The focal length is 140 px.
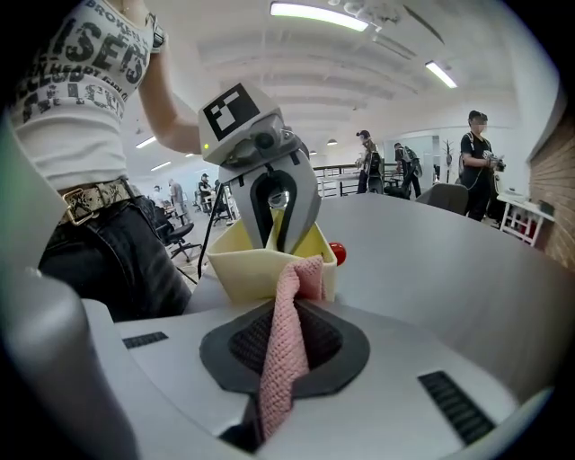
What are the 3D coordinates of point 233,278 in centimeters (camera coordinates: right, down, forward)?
(-4.6, 4.1, 10.0)

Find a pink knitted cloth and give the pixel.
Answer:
(287,346)

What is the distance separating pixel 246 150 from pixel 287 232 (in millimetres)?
97

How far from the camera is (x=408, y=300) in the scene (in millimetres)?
126

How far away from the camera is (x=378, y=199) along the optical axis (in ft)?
1.998

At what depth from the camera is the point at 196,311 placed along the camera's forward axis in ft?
0.503

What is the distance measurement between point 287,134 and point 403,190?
3296 millimetres

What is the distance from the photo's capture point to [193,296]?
0.182 meters

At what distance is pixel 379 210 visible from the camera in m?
0.453

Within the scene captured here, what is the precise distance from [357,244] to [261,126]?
0.893ft

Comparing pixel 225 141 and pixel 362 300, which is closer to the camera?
pixel 225 141

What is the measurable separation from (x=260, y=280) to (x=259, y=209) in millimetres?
76

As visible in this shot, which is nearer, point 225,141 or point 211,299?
point 225,141

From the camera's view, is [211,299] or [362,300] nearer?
[362,300]

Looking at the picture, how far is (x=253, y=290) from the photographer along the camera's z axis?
4.12 inches

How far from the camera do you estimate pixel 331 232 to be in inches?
13.93

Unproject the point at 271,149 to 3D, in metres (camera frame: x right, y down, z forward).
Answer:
(-0.019, -0.080, 0.126)

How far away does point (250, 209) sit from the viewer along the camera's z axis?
0.472 feet

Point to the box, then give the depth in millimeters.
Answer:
(269, 265), 95 millimeters
